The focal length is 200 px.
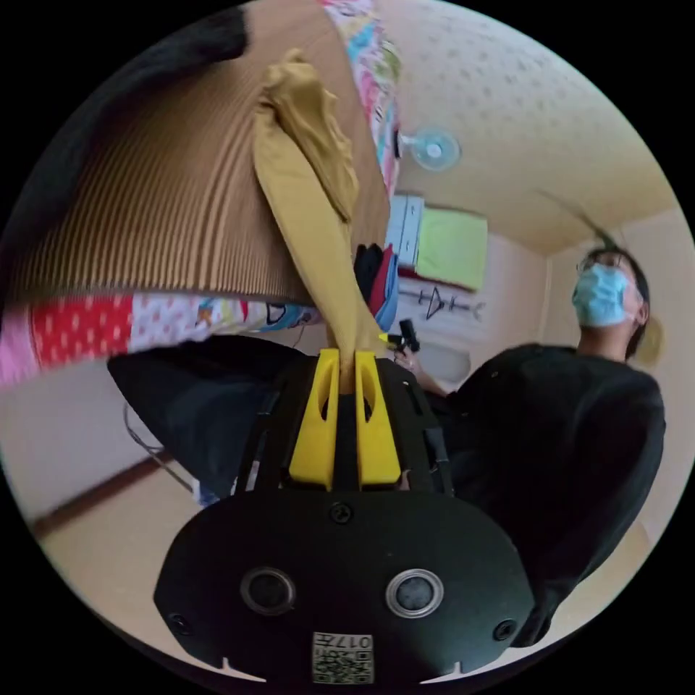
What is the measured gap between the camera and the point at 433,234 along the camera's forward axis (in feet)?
7.512

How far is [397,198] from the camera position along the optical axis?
6.950ft

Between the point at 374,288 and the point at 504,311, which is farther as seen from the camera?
the point at 504,311

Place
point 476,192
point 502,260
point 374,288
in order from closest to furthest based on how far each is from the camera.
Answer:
1. point 374,288
2. point 476,192
3. point 502,260

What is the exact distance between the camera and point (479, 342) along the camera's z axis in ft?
9.019

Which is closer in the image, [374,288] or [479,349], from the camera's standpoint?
[374,288]

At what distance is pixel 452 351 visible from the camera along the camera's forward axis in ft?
9.368

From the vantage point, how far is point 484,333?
2.702 m

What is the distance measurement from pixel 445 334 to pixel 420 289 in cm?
75.8

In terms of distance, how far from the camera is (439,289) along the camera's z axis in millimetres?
2662

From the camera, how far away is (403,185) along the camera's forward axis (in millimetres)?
2017

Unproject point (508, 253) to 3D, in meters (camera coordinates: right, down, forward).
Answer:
(2.426, -1.569, 2.334)

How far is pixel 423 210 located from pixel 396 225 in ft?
1.440

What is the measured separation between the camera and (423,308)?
9.129 ft

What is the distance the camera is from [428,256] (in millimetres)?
2379

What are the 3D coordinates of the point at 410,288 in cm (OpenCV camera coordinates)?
(85.7, -94.7, 273.6)

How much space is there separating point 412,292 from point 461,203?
146.5 centimetres

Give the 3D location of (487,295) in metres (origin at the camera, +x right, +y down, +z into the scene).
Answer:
(2.040, -0.897, 2.562)

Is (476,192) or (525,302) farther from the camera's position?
(525,302)

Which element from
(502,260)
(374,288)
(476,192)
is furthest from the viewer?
(502,260)

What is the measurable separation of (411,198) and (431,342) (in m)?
2.017

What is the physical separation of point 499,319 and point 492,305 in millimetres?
240

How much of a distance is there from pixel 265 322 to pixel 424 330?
111.35 inches
